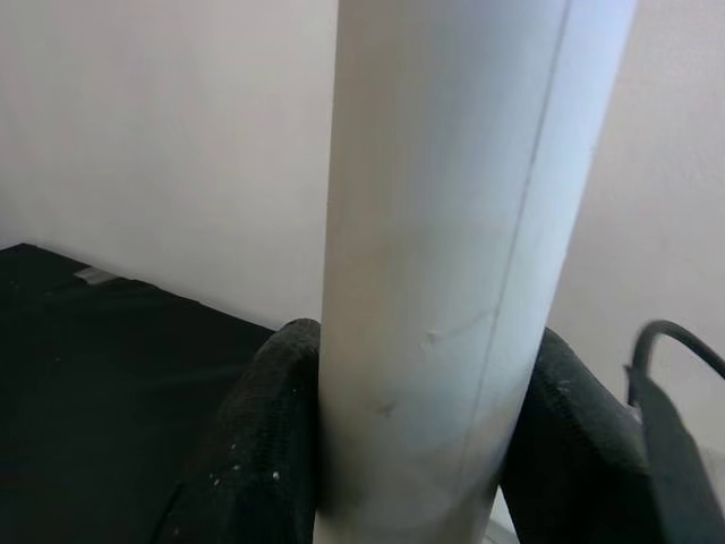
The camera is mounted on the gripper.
Q: How far are the surface at (471, 501) and the surface at (547, 189) from each other?
A: 4.9 centimetres
Q: Let me check the distance from the surface at (664, 78) to the surface at (267, 428).
A: 39.2 centimetres
Q: Estimate depth: the surface at (547, 189).
A: 5.6 centimetres
Q: How far is the surface at (471, 501) from me, looking through this camera?
A: 7.2 centimetres
Q: Is the surface at (682, 154) in excess of 57 centimetres from the lens? (yes/no)
A: no
